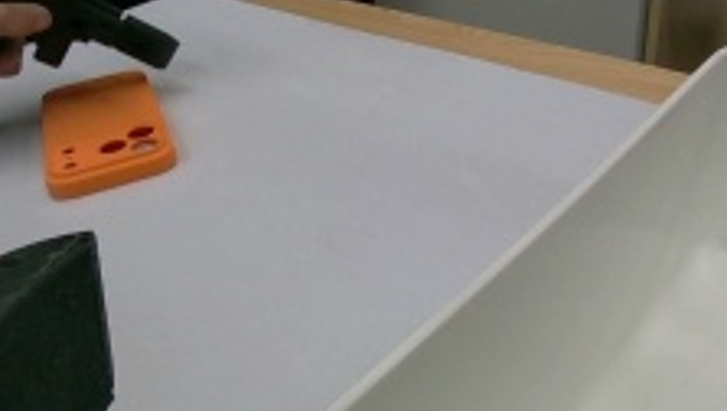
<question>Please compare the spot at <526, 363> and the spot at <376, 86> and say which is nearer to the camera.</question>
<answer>The spot at <526, 363>.</answer>
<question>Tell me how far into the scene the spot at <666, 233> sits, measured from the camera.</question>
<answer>26.1 cm.</answer>
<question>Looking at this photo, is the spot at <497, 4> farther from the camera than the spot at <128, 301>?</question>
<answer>Yes.</answer>
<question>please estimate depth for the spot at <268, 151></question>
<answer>42.9 cm.</answer>
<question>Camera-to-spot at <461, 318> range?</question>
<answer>16.1 cm.</answer>
